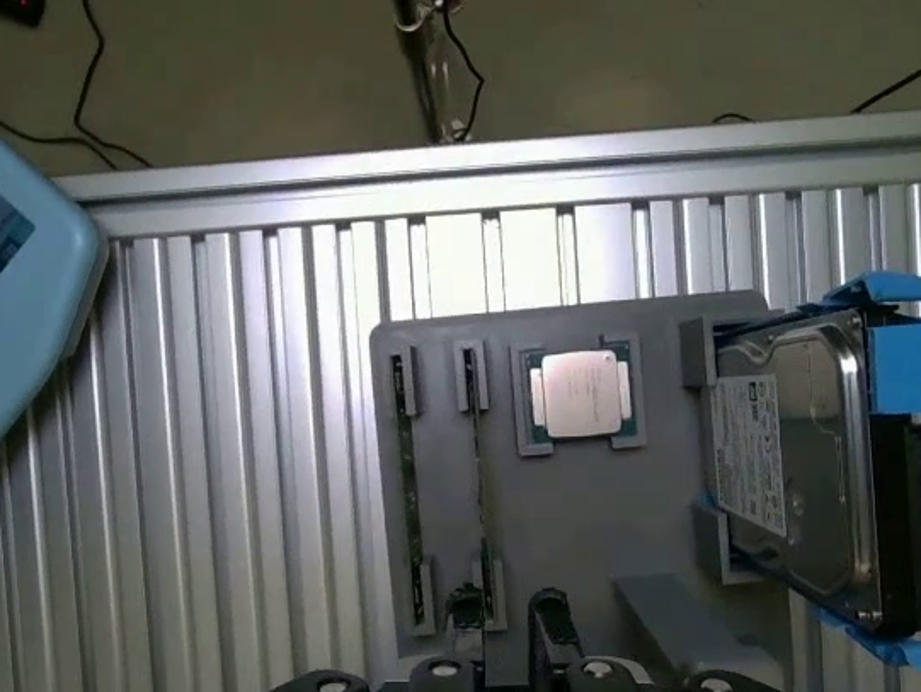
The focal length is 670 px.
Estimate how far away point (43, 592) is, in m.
0.368
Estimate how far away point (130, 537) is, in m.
0.364
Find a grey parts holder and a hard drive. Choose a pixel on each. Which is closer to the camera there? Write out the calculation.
Grey parts holder: pixel (591, 515), depth: about 34.9 cm
Hard drive: pixel (821, 490), depth: about 22.1 cm
Depths: 22.1 < 34.9
Closer to the camera: hard drive
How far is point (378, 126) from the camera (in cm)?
114.6
